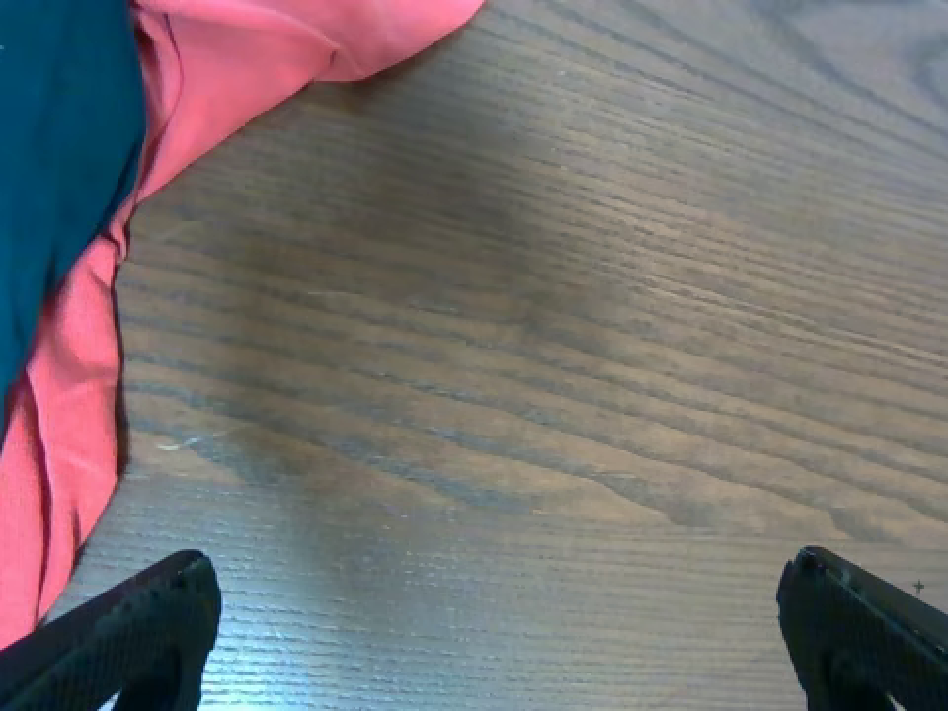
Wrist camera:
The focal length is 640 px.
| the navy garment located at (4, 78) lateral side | left |
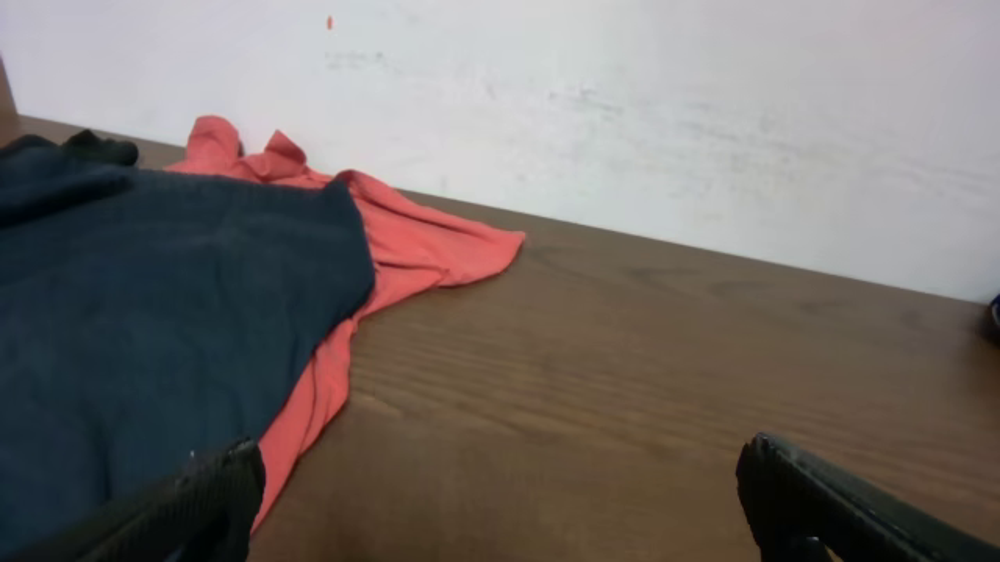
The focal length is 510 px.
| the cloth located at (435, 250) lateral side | left |
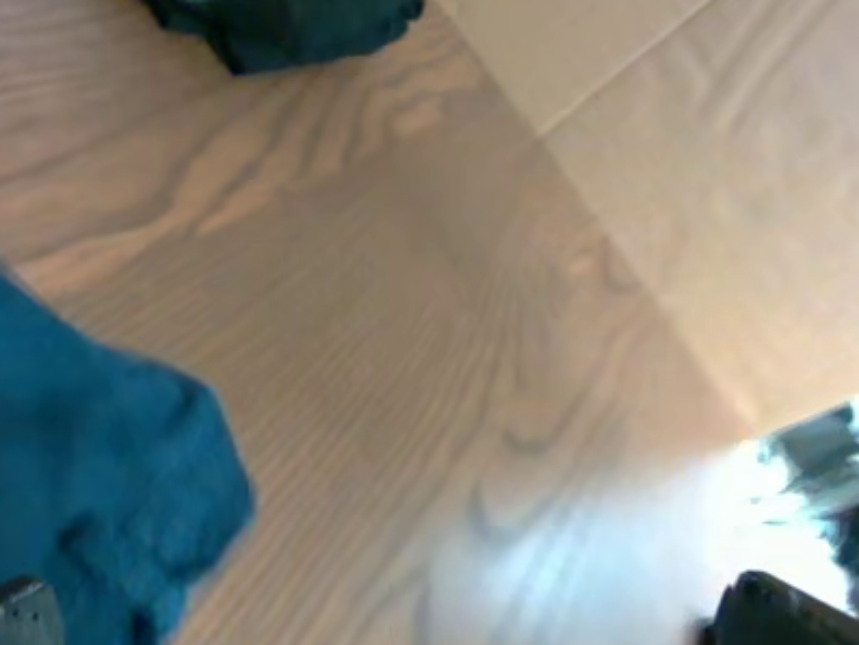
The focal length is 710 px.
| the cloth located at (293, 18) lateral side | left |
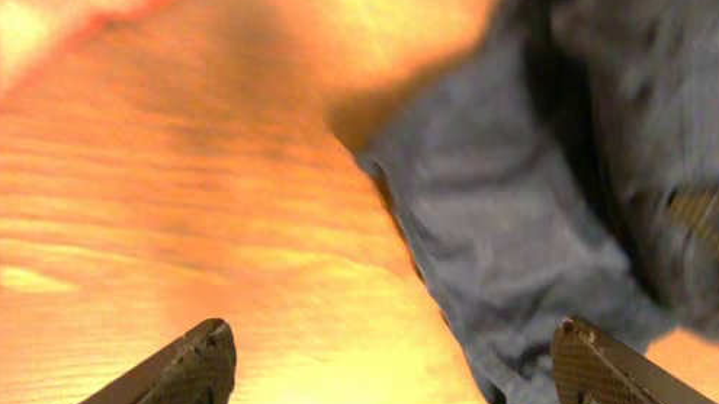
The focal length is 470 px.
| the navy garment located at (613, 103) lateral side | right |
